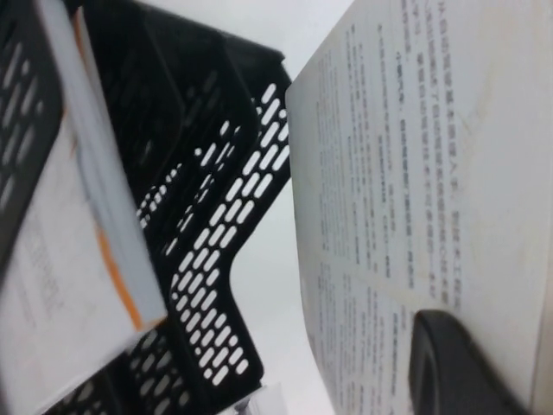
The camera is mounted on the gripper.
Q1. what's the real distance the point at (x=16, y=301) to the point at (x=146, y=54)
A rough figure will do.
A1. 16 centimetres

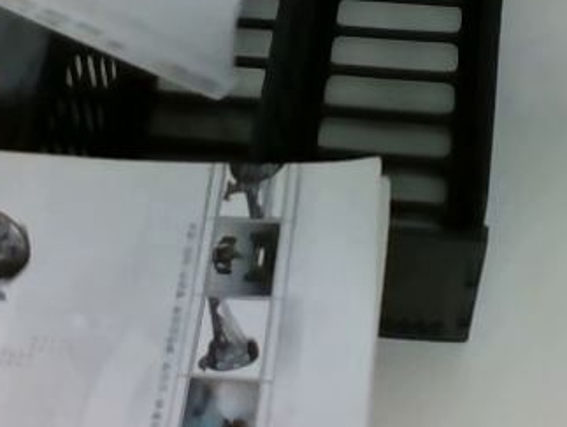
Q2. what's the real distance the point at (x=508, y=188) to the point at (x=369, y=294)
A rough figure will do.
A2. 18 centimetres

